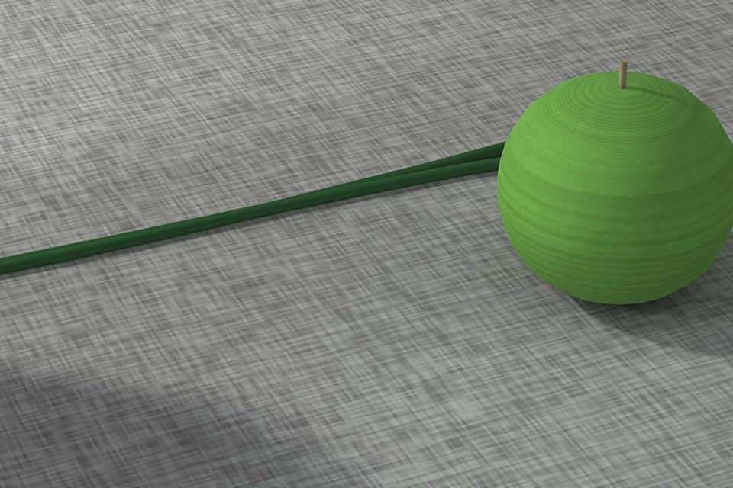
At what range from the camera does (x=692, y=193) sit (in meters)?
0.763

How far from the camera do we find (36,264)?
0.829m

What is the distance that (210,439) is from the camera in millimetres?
739

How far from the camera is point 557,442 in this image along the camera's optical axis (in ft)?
2.412

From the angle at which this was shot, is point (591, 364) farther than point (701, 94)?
No

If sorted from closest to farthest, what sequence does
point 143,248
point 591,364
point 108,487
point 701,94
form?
point 108,487, point 591,364, point 143,248, point 701,94

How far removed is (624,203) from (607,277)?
0.094 feet

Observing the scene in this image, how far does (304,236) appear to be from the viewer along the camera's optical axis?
848 millimetres

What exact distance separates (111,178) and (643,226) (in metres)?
0.229

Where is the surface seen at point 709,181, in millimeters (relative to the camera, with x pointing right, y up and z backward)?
(113, 21, -767)

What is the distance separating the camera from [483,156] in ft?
2.928

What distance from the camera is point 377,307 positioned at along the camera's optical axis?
806 millimetres

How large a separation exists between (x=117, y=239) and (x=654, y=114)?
203 millimetres

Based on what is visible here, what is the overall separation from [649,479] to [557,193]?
0.341ft

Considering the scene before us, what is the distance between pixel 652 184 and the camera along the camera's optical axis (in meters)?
0.758

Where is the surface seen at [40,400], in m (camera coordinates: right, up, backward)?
(-0.106, -0.051, -0.760)

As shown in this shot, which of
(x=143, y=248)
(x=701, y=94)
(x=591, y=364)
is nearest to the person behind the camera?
(x=591, y=364)

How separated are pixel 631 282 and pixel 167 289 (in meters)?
0.164

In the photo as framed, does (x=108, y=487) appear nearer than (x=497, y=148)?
Yes

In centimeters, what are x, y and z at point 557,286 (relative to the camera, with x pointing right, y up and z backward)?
(6.5, -1.4, -79.0)

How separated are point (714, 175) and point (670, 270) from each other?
0.114 feet

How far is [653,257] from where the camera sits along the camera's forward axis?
0.766 meters

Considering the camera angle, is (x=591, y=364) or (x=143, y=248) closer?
(x=591, y=364)
